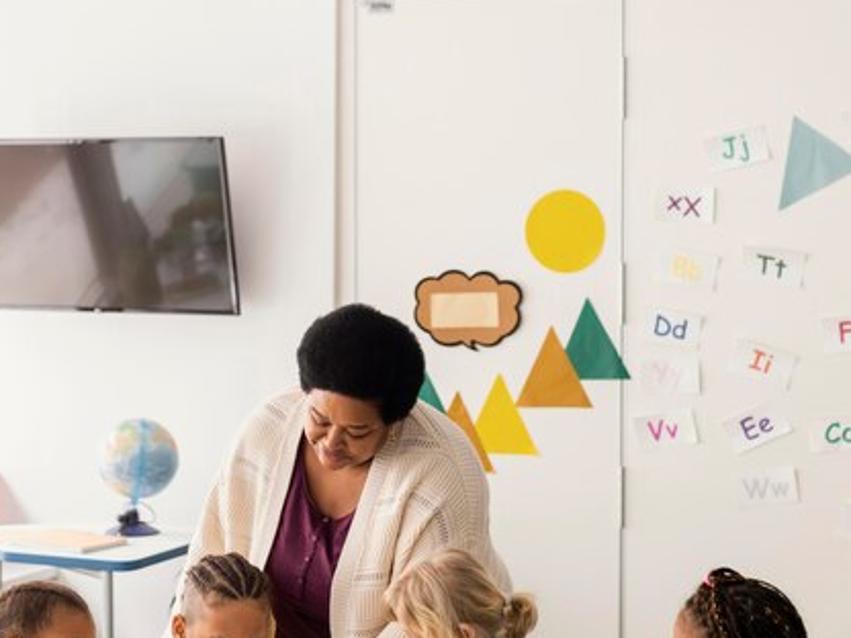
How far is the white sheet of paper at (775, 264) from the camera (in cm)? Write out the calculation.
Edges: (741, 260), (807, 271)
True span ≈ 18.5 cm
Span in pixels = √((807 - 741)² + (271 - 260)²) = 67 px
Focal length ≈ 1840 px
Distance = focal length × true span / span in pixels = 1840 × 18.5 / 67 = 508.1 cm
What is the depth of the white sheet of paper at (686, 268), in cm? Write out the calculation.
Edges: (659, 263), (719, 273)
True span ≈ 16.9 cm
Span in pixels = √((719 - 659)² + (273 - 263)²) = 61 px
Distance = focal length × true span / span in pixels = 1840 × 16.9 / 61 = 509.8 cm
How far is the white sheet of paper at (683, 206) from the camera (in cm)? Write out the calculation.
Edges: (657, 206), (715, 206)
True span ≈ 16.4 cm
Span in pixels = 715 - 657 = 58 px
Distance = focal length × true span / span in pixels = 1840 × 16.4 / 58 = 520.3 cm
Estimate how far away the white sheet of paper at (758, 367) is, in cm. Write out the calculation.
Edges: (731, 355), (794, 375)
True span ≈ 18.1 cm
Span in pixels = √((794 - 731)² + (375 - 355)²) = 66 px
Distance = focal length × true span / span in pixels = 1840 × 18.1 / 66 = 504.6 cm
